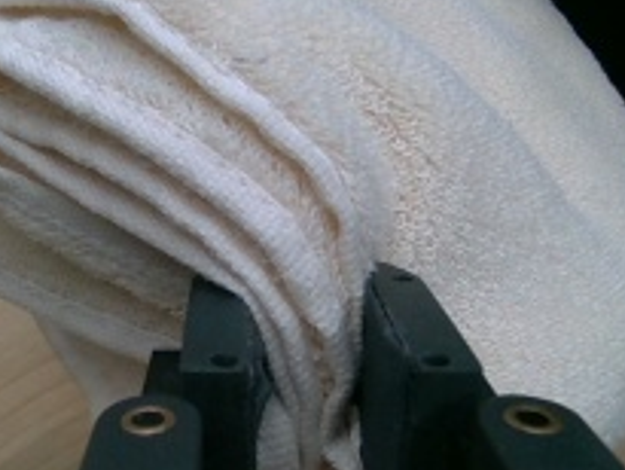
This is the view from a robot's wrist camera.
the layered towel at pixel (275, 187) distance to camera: 3.7 in
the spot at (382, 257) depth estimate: 4.3 in
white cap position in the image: not in this picture
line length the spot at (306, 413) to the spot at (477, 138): 2.4 in
